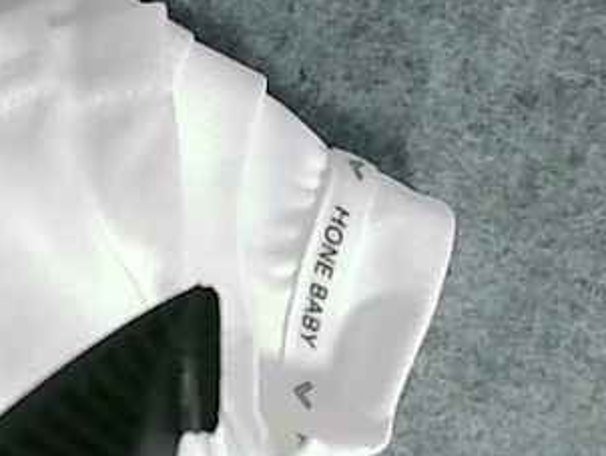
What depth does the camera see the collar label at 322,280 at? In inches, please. 7.2 inches or so.
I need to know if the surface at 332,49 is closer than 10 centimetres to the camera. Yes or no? No.
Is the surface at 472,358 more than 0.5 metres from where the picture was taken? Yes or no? No.
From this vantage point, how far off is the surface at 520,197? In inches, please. Looks like 8.3 inches.
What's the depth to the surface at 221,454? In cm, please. Looks like 18.3 centimetres.
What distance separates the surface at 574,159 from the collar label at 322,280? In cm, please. 7.0 centimetres or so.
